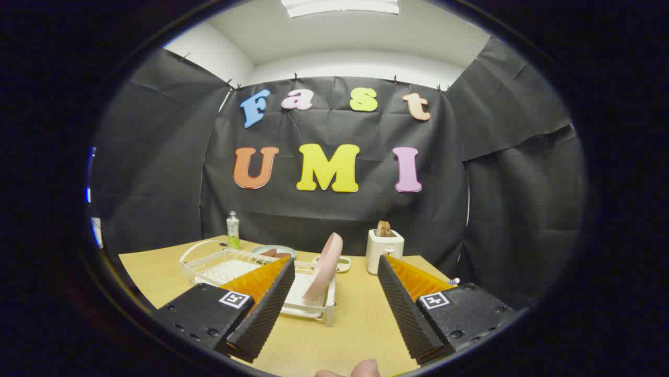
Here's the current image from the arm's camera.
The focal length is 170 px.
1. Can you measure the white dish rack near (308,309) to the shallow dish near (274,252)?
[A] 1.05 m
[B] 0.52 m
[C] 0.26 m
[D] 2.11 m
B
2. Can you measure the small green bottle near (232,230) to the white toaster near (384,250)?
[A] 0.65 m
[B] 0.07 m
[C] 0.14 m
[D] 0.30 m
A
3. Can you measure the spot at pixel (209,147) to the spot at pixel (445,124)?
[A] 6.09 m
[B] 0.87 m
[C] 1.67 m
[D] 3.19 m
C
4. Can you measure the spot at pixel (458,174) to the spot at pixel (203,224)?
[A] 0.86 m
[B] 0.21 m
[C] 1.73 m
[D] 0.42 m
C
